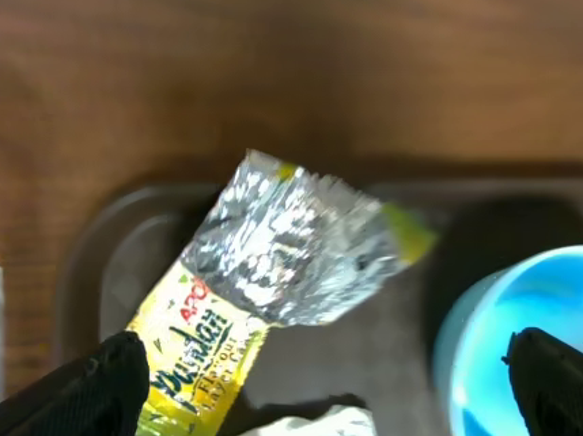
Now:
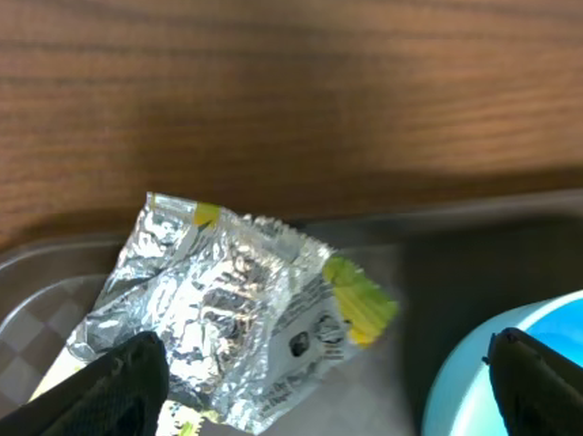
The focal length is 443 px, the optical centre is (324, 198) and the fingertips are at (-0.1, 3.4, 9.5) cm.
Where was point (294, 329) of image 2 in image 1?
[357, 251]
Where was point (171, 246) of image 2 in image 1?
[258, 193]
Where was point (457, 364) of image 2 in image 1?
[466, 298]
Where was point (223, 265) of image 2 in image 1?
[293, 213]
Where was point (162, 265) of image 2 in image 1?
[248, 208]
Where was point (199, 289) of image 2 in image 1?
[272, 231]
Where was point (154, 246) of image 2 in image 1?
[246, 192]
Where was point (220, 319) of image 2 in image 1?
[287, 255]
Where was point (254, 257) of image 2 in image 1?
[318, 208]
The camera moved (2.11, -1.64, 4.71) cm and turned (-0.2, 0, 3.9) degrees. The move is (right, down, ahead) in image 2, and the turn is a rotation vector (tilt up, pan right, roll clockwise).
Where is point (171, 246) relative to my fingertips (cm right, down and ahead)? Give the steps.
In image 1: (258, 193)
Lens distortion: small
Corrected for the turn = (258, 193) rotated by (0.2, 0, -3.9) degrees = (258, 196)
Disparity in x = 258 - 171 = 87 px
Pixels from centre = 258 - 324 = -66 px
Depth = (focal length · move right - pixels from centre · move ahead) / disparity = (443 · 2.11 - (-66) · 4.71) / 87 = (934.73 - (-310.86)) / 87 = 1245.59 / 87 = 14.3 cm
Right of the camera = (x - centre x) · depth / focal length = (171 - 324) · 14.3 / 443 = -4.9 cm
Down from the camera = (y - centre y) · depth / focal length = (246 - 198) · 14.3 / 443 = 1.5 cm
From the fingertips = (right, down, depth) - fingertips = (-4.9, 1.5, 14.3) - (-0.1, 3.4, 9.5) = (-4.8, -1.9, 4.8) cm
Between the fingers? no
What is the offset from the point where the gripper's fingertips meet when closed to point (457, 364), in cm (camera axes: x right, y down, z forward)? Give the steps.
In image 1: (466, 298)
Lens distortion: small
Corrected for the turn = (466, 298) rotated by (0.2, 0, -3.9) degrees = (472, 286)
Disparity in y = 286 - 364 = -78 px
Pixels from centre = 286 - 198 = 88 px
Depth = (focal length · move down - pixels from centre · move ahead) / disparity = (443 · (-1.64) - 88 · 4.71) / (-78) = (-726.52 - 414.48) / (-78) = -1141 / (-78) = 14.6 cm
Right of the camera = (x - centre x) · depth / focal length = (457 - 324) · 14.6 / 443 = 4.4 cm
Down from the camera = (y - centre y) · depth / focal length = (364 - 198) · 14.6 / 443 = 5.5 cm
From the fingertips = (right, down, depth) - fingertips = (4.4, 5.5, 14.6) - (-0.1, 3.4, 9.5) = (4.5, 2.1, 5.1) cm
Between the fingers? no
